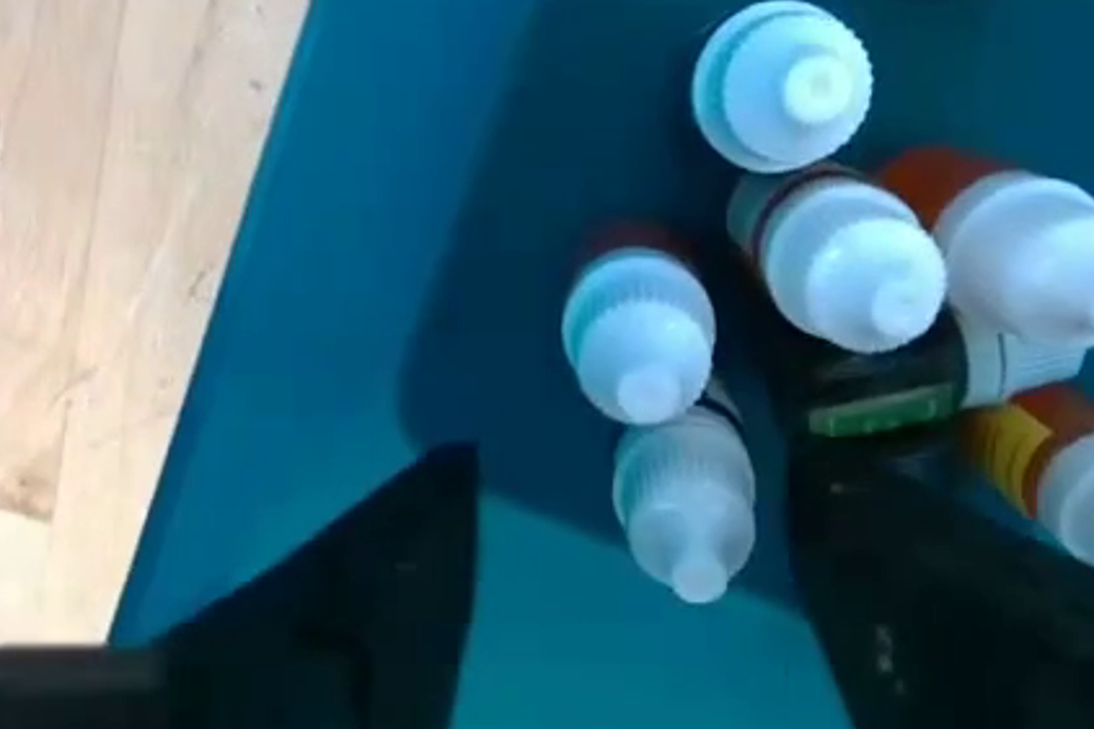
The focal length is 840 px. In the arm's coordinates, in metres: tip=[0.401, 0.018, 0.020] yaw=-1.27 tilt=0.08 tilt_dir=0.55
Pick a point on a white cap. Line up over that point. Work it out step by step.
White cap: at (684, 502)
Where the gripper would land: (625, 456)
Offset right in the image ≈ 0.006 m
Offset up in the image ≈ 0.001 m
Image right, in the arm's axes = (cos(yaw), sin(yaw)) = (cos(-1.27), sin(-1.27)) = (0.296, -0.955)
Image up, in the arm's axes = (-sin(yaw), cos(yaw)) = (0.955, 0.296)
Move = offset right × image right + offset up × image up = 0.006 × (0.296, -0.955) + 0.001 × (0.955, 0.296) = (0.003, -0.005) m
New position = tip + move = (0.401, 0.018) + (0.003, -0.005) = (0.404, 0.013) m
Distance to move = √(0.003² + (-0.005)²) = 0.006 m
Lined up before the move (within 0.02 m)? 0.006 < 0.02, so yes
